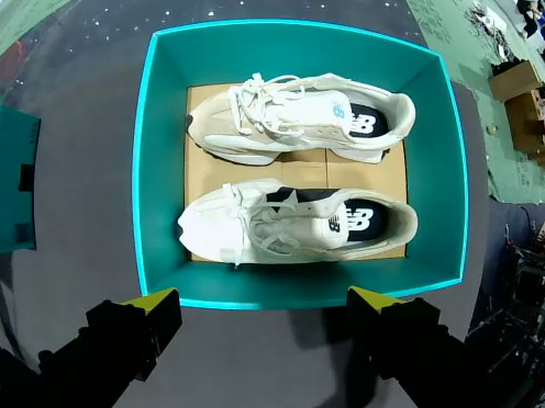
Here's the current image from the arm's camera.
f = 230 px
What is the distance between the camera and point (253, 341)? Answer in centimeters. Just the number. 33.8
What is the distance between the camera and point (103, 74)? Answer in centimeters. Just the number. 31.8
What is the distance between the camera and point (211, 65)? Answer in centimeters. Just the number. 27.2
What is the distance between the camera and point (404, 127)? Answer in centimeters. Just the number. 22.7
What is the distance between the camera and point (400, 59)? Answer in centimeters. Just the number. 23.8
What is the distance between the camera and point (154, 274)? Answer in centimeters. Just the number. 21.1
